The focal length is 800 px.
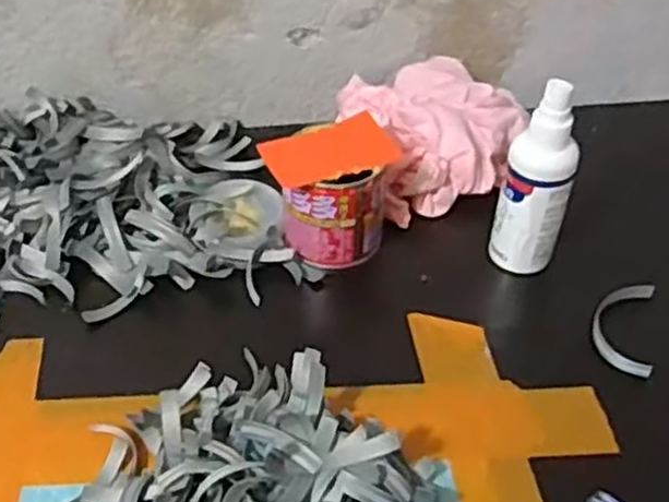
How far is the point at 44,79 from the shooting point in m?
0.585

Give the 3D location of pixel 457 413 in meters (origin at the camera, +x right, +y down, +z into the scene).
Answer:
(0.065, 0.088, 0.445)

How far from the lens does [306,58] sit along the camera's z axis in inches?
23.97

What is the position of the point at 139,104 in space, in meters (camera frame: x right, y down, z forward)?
(-0.154, -0.115, 0.610)

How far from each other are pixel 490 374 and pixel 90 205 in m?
0.276

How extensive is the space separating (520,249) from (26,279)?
1.024 feet

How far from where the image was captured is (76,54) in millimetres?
576

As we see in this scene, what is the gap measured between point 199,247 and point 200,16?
0.580ft

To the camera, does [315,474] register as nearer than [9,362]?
Yes

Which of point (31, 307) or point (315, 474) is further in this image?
point (31, 307)

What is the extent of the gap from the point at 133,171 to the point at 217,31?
12.7cm

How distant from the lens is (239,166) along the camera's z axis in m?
0.603

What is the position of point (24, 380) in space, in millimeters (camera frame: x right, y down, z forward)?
(-181, 75, 451)

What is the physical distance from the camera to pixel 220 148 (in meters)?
0.614

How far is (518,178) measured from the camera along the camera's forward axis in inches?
18.87

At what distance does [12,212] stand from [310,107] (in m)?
0.243

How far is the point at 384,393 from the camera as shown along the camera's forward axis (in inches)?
17.95

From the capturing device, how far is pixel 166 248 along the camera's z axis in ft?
1.692

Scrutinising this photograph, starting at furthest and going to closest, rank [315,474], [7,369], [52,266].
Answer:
[52,266] > [7,369] > [315,474]

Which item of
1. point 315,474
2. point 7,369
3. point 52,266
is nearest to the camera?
point 315,474

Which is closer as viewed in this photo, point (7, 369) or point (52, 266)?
point (7, 369)

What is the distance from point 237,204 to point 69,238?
116mm

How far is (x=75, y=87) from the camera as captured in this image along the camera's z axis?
593 mm
